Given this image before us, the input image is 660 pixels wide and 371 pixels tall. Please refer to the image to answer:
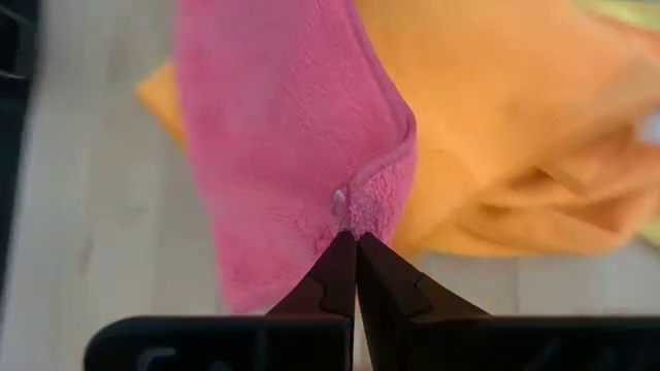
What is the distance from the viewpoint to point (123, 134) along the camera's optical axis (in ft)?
0.757

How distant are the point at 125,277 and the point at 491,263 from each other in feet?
0.770

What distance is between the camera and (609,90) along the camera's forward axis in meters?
0.163

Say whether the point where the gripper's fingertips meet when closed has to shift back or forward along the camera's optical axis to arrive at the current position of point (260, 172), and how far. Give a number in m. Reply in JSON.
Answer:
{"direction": "forward", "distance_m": 0.084}

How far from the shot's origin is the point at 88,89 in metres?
0.237

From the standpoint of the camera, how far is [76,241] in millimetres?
225

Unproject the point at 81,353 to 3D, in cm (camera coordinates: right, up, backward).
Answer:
(-16.1, -10.9, -21.6)

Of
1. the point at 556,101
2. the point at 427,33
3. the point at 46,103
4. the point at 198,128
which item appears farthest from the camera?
the point at 46,103

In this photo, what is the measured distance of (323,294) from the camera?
0.065 metres

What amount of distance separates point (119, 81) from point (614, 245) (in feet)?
1.078

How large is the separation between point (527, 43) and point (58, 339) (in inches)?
13.29

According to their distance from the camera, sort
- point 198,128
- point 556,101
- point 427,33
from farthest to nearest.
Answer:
point 198,128, point 427,33, point 556,101

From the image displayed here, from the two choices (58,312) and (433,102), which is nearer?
(433,102)

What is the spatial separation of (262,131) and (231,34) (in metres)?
0.068

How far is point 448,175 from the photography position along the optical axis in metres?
0.172

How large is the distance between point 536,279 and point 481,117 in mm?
105

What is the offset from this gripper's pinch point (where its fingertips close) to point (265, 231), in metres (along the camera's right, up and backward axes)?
(-0.046, -0.007, -0.081)

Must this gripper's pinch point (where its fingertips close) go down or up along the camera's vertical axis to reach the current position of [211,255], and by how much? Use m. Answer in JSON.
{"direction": "down", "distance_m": 0.025}

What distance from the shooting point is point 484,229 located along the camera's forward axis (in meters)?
0.184

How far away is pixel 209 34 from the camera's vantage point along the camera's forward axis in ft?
0.702

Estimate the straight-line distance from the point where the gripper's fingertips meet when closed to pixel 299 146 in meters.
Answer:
0.087

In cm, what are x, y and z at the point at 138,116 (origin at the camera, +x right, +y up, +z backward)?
(-13.2, 4.9, -23.1)

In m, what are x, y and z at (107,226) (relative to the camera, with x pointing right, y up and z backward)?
(-0.149, -0.026, -0.224)

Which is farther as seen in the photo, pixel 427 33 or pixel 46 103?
pixel 46 103

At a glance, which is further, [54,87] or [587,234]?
[54,87]

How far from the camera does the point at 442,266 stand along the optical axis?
0.671ft

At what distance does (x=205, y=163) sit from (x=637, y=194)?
245 millimetres
